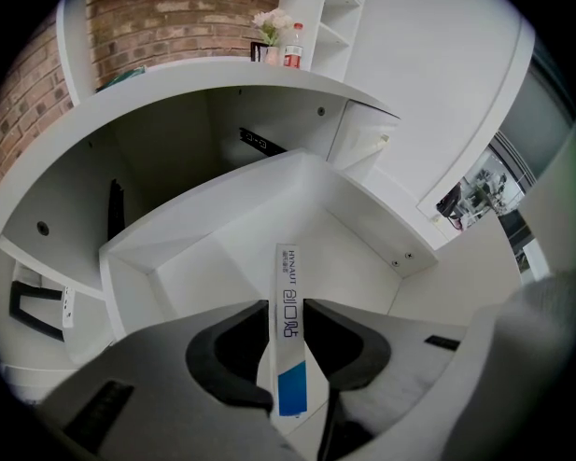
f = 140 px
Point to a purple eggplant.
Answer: no purple eggplant in this image
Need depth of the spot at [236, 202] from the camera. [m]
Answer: 0.203 m
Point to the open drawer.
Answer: [359, 254]
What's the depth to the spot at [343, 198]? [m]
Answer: 0.232 m
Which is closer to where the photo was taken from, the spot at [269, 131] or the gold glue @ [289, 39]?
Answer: not visible
